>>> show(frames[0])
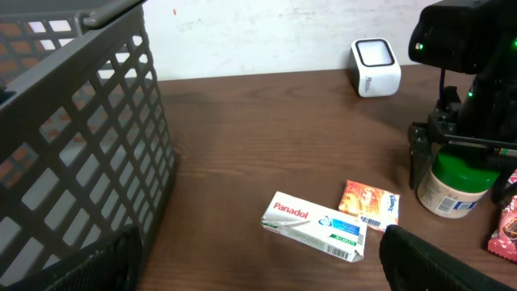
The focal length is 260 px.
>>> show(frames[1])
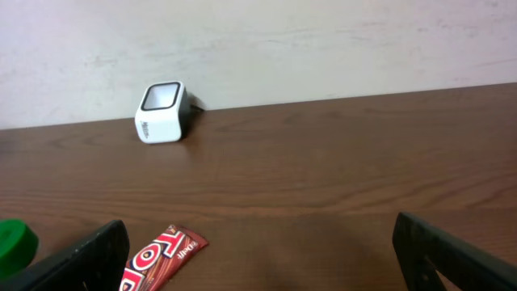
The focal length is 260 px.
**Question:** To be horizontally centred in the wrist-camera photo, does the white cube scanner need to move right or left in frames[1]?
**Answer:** Right.

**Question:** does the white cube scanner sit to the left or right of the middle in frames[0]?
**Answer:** Right.

